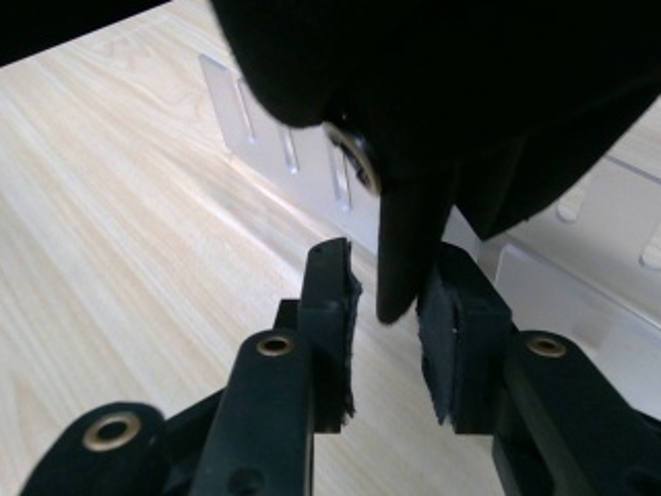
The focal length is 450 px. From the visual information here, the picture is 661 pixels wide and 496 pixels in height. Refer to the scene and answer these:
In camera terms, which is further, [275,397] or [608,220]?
[608,220]

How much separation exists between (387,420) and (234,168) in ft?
0.592

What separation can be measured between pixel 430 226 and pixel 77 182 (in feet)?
0.882

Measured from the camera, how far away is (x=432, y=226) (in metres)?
0.094

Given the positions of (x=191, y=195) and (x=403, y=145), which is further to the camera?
(x=191, y=195)

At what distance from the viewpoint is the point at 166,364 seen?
204 mm

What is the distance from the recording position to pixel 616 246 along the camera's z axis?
0.189 meters

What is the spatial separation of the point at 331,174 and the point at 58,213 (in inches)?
6.77

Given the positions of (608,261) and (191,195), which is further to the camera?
(191,195)

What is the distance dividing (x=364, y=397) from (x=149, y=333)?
0.106 metres

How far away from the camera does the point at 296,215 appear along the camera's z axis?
0.256 metres

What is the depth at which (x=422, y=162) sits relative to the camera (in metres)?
0.067

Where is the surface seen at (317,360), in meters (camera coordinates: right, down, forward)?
(-0.002, 0.019, 0.077)

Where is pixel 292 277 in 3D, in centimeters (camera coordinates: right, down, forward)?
(-1.9, 1.5, 22.9)

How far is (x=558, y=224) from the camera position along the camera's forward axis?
206 millimetres

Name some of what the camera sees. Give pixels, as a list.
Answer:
- acrylic rack (631, 218)

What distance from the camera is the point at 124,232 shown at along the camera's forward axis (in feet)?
0.845

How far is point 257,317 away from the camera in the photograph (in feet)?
0.709
